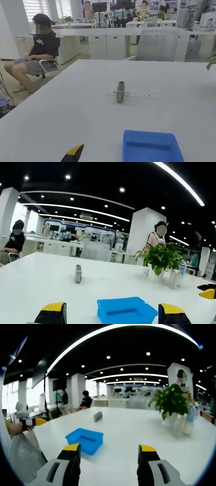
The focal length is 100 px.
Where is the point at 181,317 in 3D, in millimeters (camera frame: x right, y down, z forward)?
(66, 65, 54)

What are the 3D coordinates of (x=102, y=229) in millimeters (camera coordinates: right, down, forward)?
(-272, -701, 5440)

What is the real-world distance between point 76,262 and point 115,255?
3.06 metres

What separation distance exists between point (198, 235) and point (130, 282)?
1.97m

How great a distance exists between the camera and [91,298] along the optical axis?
0.36m

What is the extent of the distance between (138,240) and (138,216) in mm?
932

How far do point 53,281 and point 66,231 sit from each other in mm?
5202

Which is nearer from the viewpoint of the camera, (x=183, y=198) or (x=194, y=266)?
(x=194, y=266)

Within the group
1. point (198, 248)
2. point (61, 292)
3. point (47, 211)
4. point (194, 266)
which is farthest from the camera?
point (47, 211)

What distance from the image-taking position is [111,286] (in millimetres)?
524

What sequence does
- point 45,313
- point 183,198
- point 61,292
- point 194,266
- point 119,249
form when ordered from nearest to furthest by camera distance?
point 45,313, point 61,292, point 194,266, point 183,198, point 119,249

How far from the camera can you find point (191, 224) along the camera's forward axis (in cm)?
314.4

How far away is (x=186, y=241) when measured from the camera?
4.10 metres

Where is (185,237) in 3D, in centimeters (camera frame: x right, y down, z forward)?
(410.0, -44.3, 424.8)

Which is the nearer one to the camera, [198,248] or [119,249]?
[198,248]

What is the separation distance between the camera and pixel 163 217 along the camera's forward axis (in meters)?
3.27

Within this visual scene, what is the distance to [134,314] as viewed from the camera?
0.28m

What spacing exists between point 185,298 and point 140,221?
10.715 feet

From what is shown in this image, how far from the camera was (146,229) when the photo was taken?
3.09 m

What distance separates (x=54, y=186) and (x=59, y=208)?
234.5 centimetres

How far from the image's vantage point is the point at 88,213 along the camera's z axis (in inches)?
206.60

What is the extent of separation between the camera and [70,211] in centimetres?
523.1
